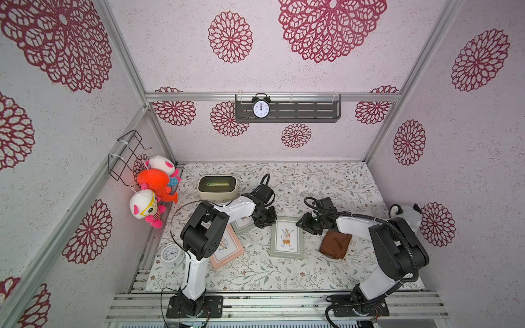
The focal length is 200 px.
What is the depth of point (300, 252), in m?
0.87
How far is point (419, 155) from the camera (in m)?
0.88
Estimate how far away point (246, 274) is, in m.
0.84
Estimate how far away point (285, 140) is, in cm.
117.3
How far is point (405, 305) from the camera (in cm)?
77.2
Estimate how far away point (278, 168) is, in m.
1.21
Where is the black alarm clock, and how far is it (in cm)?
(260, 107), 91.3 cm
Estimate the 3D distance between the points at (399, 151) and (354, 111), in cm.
29.5
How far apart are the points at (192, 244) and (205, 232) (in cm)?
4.9
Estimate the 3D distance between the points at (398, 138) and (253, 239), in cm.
86.3
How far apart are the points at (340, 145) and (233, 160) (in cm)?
65.5
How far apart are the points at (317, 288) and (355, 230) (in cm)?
33.5
